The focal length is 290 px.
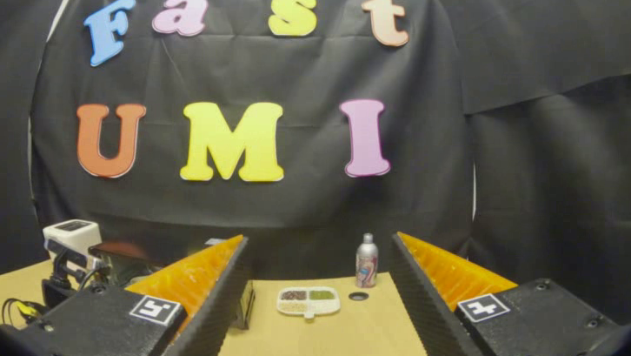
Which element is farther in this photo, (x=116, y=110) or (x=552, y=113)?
(x=116, y=110)

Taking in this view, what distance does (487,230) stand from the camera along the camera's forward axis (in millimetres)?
976

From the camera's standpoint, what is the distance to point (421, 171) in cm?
103.4

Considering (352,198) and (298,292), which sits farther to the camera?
(352,198)

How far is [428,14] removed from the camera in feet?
3.265

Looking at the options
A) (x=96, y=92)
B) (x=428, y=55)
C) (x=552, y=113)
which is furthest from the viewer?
(x=428, y=55)

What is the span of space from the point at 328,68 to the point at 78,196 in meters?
1.152

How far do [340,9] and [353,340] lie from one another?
1265mm

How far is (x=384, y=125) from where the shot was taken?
3.310 ft

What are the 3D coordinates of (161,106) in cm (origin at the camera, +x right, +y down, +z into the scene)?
(-55.7, -26.7, 87.2)

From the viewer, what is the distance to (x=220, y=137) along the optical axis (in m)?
0.908

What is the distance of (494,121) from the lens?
0.904 meters

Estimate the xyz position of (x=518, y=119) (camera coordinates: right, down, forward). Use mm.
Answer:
(718, -194, 784)

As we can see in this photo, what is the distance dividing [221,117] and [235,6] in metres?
0.517

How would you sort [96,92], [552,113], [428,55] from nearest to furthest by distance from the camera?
[552,113]
[96,92]
[428,55]

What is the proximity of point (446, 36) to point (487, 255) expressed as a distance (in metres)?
1.089

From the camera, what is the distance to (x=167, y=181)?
0.890m

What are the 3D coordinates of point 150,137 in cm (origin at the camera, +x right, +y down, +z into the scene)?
(-58.6, -14.0, 87.1)

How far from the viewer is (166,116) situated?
2.883 feet

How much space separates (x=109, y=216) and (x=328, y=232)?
82.8 cm

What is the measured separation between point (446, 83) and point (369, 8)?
48.9 cm

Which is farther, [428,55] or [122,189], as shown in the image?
[428,55]

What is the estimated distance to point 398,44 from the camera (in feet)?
3.302
